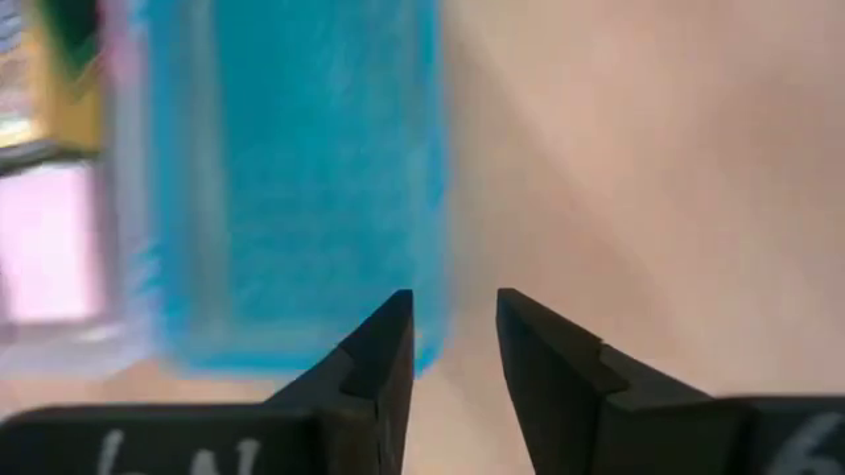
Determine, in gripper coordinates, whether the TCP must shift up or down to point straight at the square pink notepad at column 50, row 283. down
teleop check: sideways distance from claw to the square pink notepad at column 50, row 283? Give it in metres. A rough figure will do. 0.20 to the left
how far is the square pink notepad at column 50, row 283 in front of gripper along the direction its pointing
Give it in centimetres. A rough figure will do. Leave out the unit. 10
